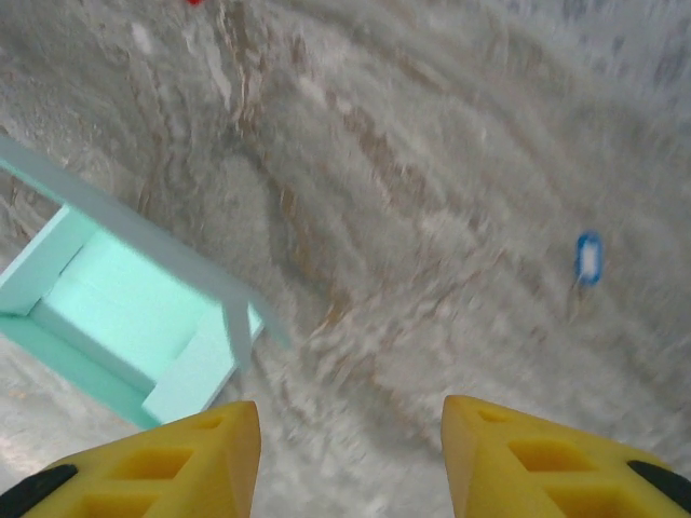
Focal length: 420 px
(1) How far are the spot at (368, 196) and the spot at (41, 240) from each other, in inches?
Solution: 9.6 inches
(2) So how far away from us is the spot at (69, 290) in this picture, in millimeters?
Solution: 315 millimeters
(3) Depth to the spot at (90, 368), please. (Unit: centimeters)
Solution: 29.9 centimeters
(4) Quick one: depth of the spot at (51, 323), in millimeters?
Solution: 309 millimeters
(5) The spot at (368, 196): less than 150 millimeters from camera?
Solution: No
